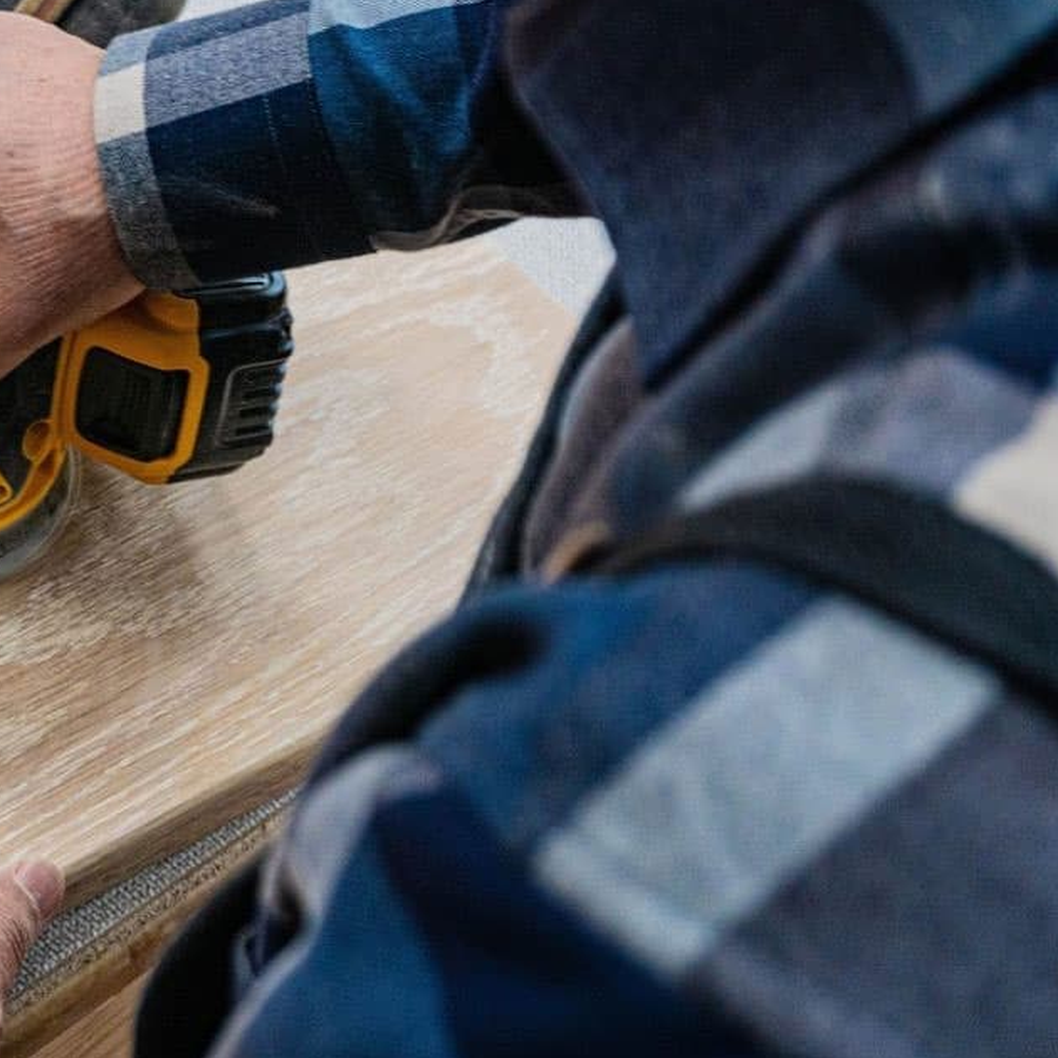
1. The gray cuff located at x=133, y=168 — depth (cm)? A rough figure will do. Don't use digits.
Eighty-eight centimetres.
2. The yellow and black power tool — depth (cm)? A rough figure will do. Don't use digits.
Ninety-six centimetres.
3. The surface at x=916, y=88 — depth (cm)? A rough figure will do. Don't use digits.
Fifty-eight centimetres.
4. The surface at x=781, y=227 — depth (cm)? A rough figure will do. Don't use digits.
Fifty-nine centimetres.
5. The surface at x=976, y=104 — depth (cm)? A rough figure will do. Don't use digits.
Fifty-eight centimetres.
